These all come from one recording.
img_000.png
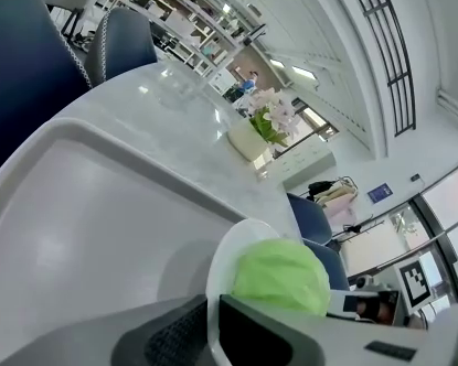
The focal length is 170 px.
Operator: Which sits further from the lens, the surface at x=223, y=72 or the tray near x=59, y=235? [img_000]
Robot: the surface at x=223, y=72
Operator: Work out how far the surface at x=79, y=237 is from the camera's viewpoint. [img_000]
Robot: roughly 85 mm
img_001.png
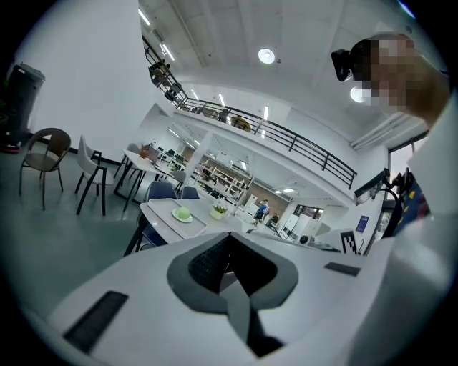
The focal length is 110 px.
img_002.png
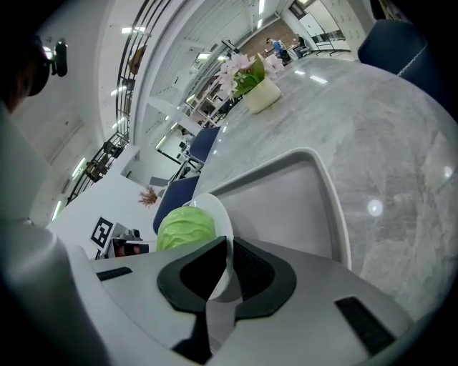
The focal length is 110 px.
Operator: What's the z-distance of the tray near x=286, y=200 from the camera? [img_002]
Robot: roughly 129 mm
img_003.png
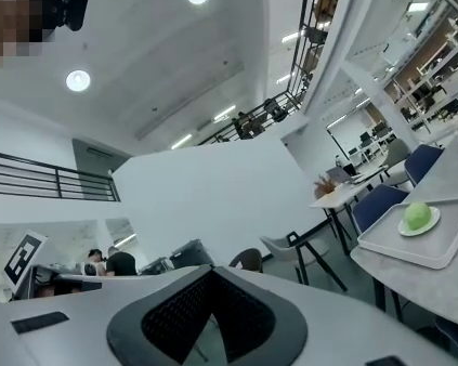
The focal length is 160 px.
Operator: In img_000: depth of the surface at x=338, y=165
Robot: roughly 3926 mm
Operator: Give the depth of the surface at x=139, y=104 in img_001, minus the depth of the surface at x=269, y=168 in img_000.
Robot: 1170 mm
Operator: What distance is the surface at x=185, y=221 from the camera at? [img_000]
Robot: roughly 178 mm
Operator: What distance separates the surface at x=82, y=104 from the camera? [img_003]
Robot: roughly 3633 mm
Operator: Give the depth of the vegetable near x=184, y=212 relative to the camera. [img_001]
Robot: roughly 711 mm
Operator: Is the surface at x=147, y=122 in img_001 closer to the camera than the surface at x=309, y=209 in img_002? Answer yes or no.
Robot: no
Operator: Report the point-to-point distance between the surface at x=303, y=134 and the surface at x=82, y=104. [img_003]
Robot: roughly 7693 mm
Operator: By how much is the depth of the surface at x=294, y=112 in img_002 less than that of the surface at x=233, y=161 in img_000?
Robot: 234 mm
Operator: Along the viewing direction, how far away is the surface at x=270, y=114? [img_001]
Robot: roughly 5144 mm
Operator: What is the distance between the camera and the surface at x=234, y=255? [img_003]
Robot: roughly 3069 mm
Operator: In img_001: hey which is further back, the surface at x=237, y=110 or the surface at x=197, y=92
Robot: the surface at x=197, y=92
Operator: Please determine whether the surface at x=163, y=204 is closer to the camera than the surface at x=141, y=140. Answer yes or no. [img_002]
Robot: yes
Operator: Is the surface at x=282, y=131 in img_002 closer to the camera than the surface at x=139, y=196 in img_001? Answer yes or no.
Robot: yes
